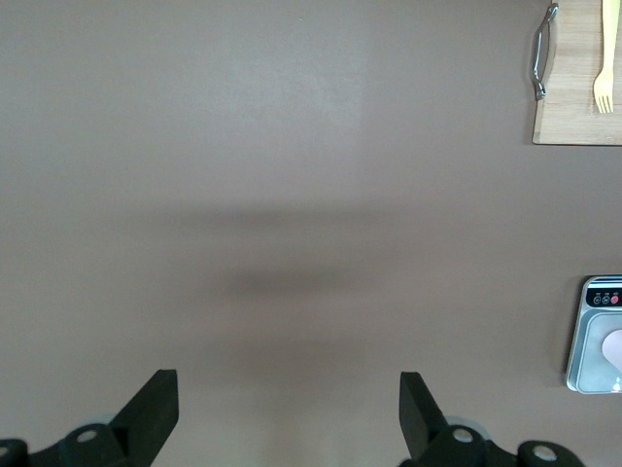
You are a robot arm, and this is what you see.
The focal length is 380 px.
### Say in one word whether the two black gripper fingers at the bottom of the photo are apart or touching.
Apart

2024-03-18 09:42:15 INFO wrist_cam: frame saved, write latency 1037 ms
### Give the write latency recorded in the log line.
1037 ms

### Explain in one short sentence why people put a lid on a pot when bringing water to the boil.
A lid traps heat and steam, so the water boils sooner.

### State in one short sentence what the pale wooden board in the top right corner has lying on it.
A pale yellow fork is lying on the board.

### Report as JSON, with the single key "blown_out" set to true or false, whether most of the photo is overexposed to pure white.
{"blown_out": false}

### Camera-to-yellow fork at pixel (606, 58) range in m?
0.506m

